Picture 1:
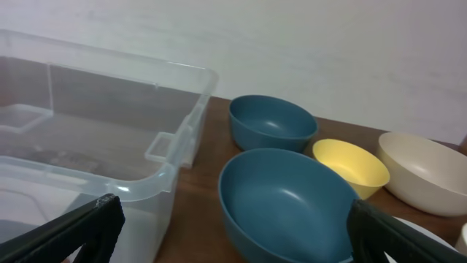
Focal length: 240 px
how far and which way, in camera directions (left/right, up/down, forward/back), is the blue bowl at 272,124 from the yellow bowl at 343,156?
11.7 cm to the left / 6.0 cm up / 7.7 cm forward

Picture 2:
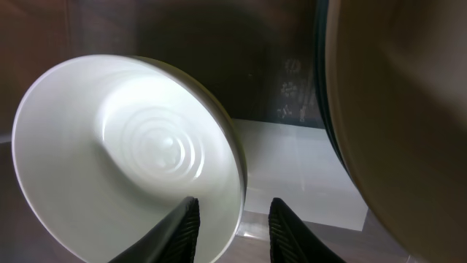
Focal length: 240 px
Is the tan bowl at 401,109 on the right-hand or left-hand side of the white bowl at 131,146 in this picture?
Right

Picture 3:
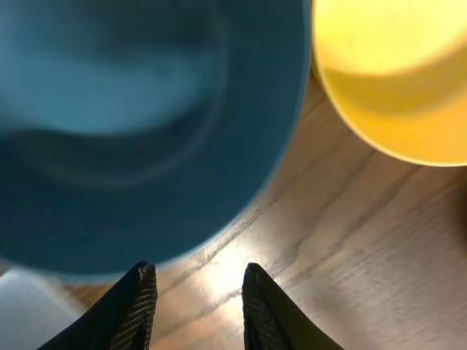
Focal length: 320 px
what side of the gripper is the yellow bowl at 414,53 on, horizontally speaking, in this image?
Right

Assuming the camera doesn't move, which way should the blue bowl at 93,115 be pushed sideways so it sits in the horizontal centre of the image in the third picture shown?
Right

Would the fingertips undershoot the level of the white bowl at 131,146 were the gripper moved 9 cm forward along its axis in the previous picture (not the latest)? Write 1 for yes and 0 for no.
0

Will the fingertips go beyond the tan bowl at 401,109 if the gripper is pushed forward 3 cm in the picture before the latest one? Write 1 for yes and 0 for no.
0

